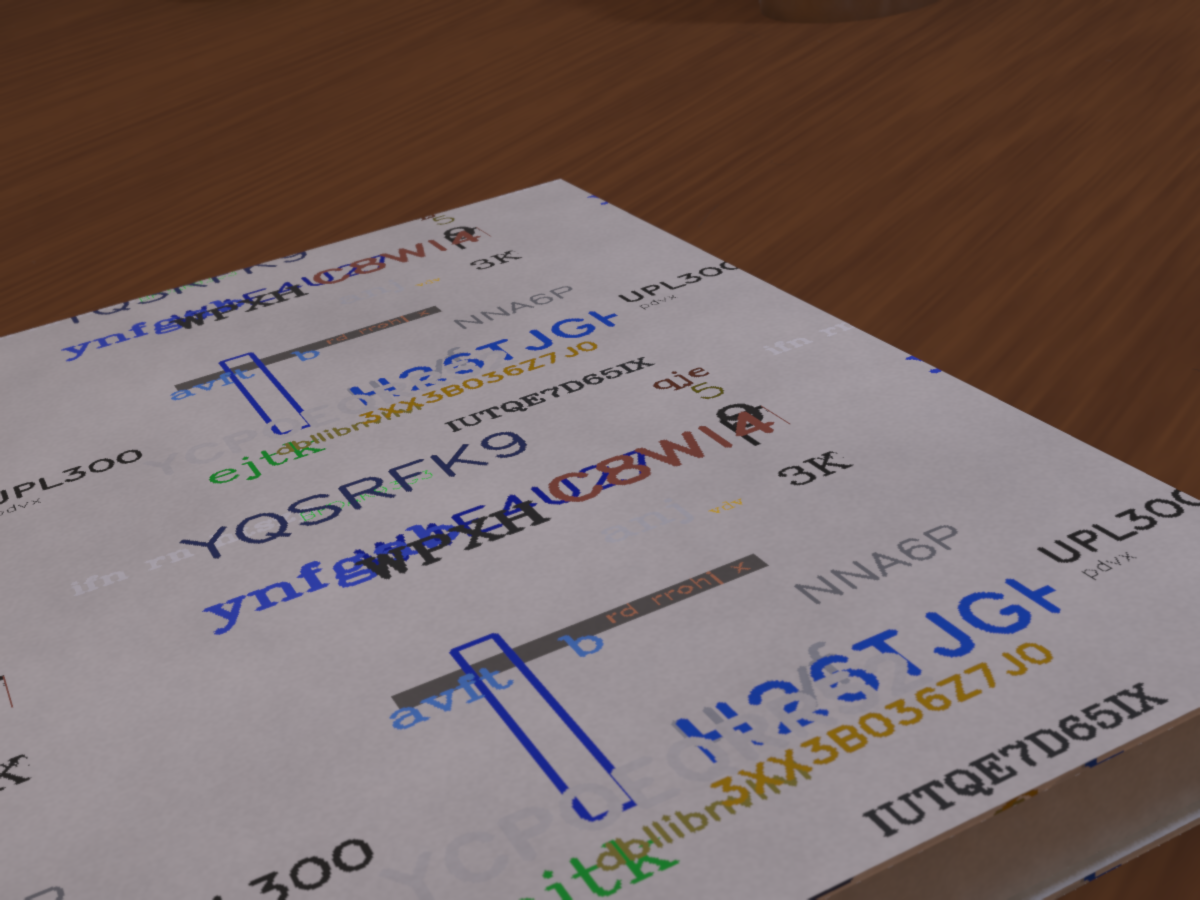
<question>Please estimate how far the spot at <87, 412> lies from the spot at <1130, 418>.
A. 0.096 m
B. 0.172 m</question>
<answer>B</answer>
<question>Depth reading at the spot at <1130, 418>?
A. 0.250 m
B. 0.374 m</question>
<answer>A</answer>
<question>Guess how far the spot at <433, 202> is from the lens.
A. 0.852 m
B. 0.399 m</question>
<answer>B</answer>
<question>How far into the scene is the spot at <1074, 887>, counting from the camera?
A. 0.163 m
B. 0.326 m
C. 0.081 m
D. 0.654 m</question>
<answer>A</answer>
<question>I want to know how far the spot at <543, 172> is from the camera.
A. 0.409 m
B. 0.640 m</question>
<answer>A</answer>
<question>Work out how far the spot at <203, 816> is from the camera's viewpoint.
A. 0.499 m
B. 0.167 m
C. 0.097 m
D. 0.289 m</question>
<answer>B</answer>
